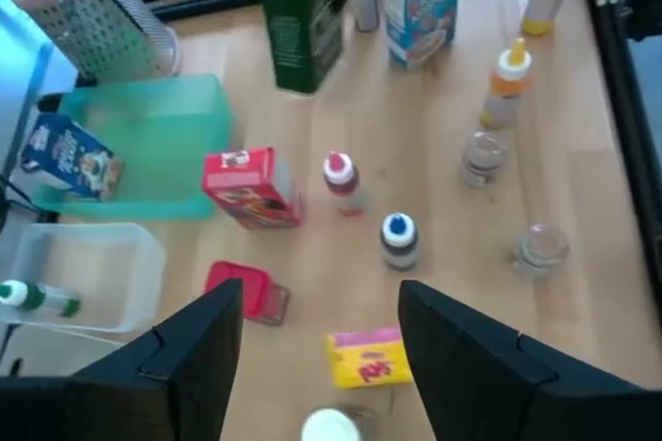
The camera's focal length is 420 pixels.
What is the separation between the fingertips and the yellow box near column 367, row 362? Around 22.5 cm.
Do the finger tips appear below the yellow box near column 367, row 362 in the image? No.
